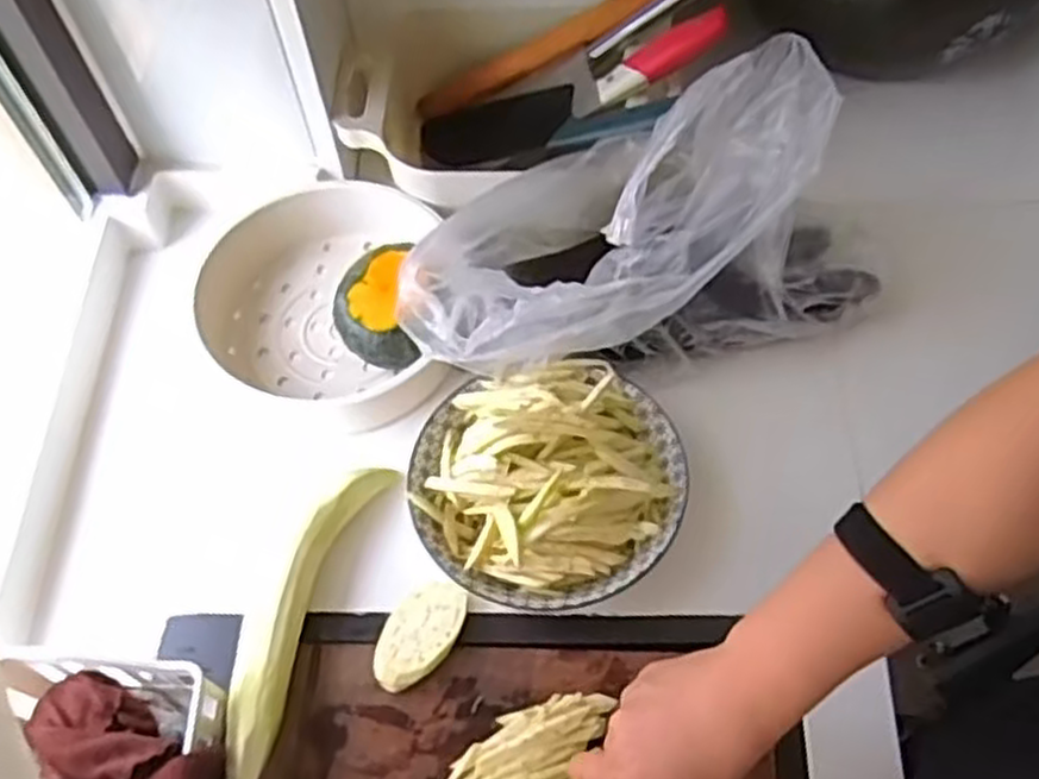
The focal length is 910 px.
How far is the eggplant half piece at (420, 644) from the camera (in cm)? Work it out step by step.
Edge pixels: (456, 584), (384, 690)
Physical size ≈ 9.2 cm
Size in pixels = √((456 - 384)² + (690 - 584)²) = 128 px
Distance = focal length · physical size / size in pixels = 910 · 9.2 / 128 = 65.4 cm
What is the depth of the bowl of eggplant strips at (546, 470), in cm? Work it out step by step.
Edge pixels: (405, 484), (687, 484)
Physical size ≈ 20.3 cm
Size in pixels = 687 - 405 = 282 px
Distance = focal length · physical size / size in pixels = 910 · 20.3 / 282 = 65.5 cm
